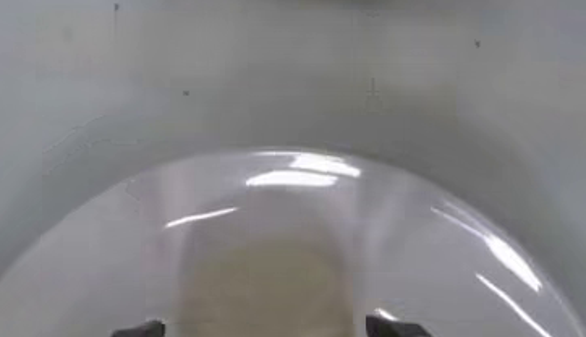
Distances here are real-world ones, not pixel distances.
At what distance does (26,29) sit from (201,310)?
0.567 ft

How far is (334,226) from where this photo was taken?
0.257 meters

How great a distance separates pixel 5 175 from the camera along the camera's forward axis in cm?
26.3

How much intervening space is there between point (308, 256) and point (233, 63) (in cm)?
10.7

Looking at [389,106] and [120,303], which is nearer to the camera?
[120,303]

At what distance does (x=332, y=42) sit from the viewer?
28.7cm

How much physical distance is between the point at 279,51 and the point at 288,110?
0.032 meters

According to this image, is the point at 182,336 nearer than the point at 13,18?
Yes

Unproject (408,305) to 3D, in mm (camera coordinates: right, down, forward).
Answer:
(55, 66, 256)

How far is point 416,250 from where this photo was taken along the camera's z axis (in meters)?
0.257

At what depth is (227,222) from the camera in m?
0.250

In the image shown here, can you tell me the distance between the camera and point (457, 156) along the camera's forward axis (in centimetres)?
28.1

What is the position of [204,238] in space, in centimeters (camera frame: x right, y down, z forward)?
(-4.2, 3.3, 24.9)

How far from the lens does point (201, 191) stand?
24.7cm

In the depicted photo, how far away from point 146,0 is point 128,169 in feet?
0.295

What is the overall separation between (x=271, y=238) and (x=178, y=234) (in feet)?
0.144

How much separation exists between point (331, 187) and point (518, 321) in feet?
0.355

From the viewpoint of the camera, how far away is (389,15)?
292mm

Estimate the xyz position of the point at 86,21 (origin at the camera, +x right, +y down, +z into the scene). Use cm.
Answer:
(-10.9, -7.7, 28.0)

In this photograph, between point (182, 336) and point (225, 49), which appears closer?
point (182, 336)

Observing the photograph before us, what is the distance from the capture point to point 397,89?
0.285 m
